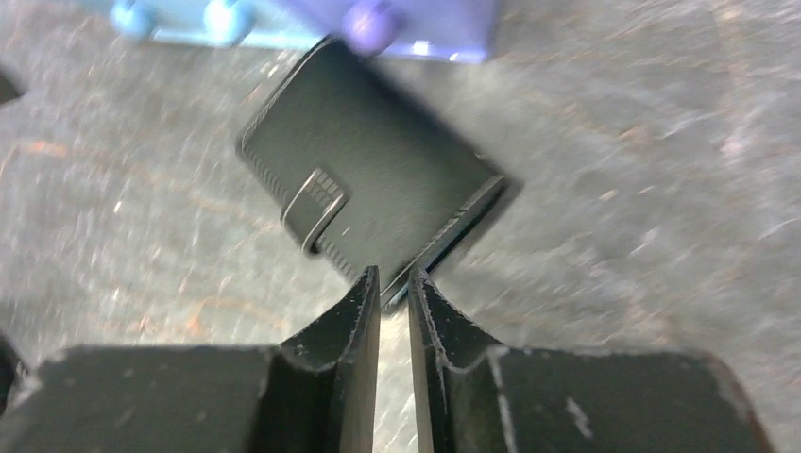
hand lateral shift for the small black folding card holder at (384, 188) (mm) = 4 left
lens-to-small black folding card holder at (384, 188) distance (mm) = 164
